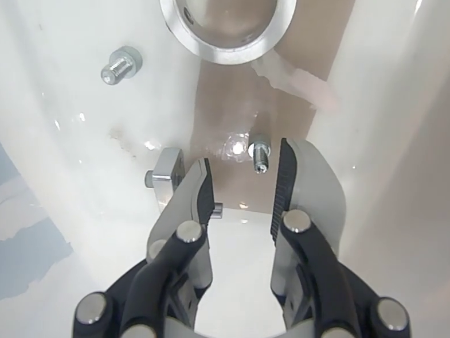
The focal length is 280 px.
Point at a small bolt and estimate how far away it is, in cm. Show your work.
Position in the image: (125, 60)
Edges: (110, 55), (131, 76)
Size in the image = √((131 - 110)² + (76 - 55)²) = 30 px
Real size ≈ 1.3 cm
Distance = focal length · real size / size in the image = 280 · 1.3 / 30 = 12.1 cm
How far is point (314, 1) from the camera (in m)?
0.11
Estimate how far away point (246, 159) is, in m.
0.16
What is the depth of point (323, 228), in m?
0.10
